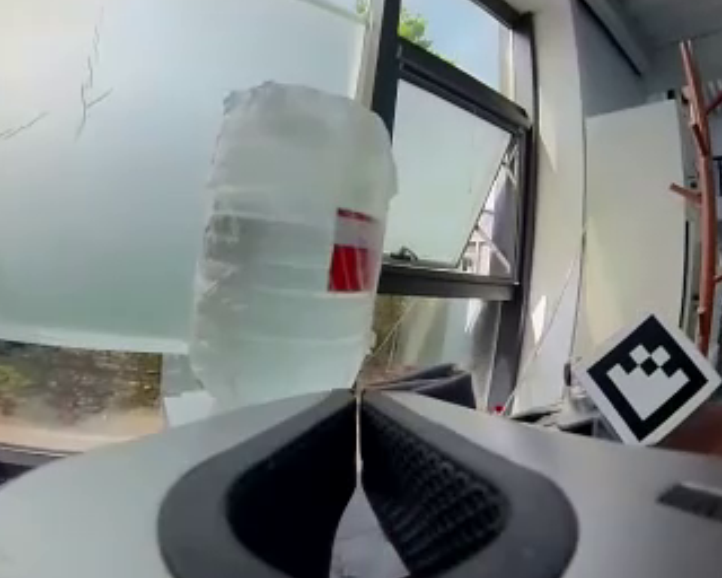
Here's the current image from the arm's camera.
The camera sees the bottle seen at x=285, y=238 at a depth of 37.6 cm.
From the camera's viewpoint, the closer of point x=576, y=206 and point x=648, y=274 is point x=648, y=274.
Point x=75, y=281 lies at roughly 75.6 cm from the camera.
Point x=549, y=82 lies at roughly 138.1 cm from the camera.
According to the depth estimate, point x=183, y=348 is 93.9 cm from the camera.
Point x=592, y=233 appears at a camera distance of 127.5 cm.
